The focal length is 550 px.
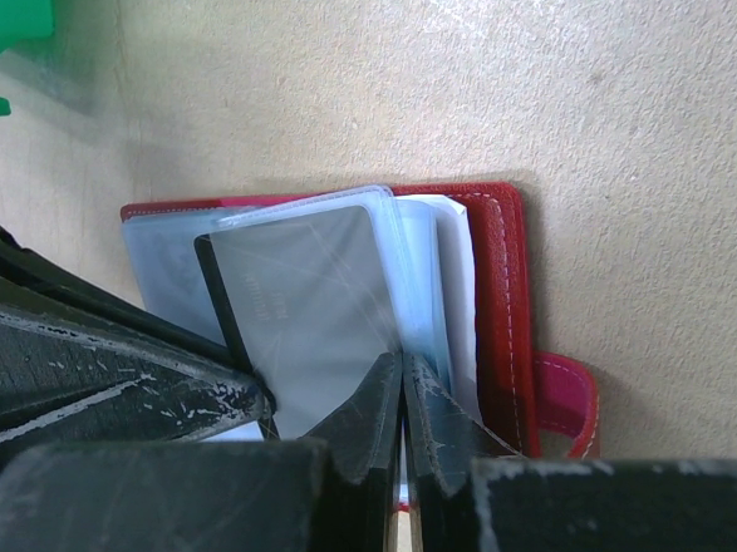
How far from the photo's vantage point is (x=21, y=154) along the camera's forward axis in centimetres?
25.3

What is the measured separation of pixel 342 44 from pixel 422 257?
57 mm

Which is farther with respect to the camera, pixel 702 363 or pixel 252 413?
pixel 252 413

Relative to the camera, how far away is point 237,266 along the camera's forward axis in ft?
0.536

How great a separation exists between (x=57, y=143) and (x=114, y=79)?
0.185 feet

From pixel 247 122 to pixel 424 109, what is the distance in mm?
60

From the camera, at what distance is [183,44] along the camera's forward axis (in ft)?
0.554

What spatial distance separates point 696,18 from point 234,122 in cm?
12.4

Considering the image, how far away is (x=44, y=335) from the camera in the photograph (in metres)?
0.140

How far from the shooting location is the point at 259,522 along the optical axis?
0.031 metres

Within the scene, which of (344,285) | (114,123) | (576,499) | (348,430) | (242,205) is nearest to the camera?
(576,499)

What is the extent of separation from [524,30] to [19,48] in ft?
0.687

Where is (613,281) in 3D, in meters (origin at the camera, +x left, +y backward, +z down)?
(-0.053, -0.114, 0.001)

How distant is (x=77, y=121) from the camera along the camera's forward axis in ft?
0.714

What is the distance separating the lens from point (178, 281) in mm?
187

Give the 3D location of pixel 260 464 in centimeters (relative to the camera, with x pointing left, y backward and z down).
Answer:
(0.6, -3.3, 1.1)

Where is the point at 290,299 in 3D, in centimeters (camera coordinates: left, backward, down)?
(2.2, -15.9, 0.7)

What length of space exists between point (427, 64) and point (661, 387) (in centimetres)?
9.0

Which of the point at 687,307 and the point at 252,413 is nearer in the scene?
the point at 687,307

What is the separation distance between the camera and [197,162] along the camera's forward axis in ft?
0.600

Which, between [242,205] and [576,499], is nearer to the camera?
[576,499]

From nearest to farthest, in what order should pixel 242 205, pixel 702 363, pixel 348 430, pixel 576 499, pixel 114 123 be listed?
1. pixel 576 499
2. pixel 348 430
3. pixel 702 363
4. pixel 242 205
5. pixel 114 123

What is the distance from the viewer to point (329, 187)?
15.3 cm
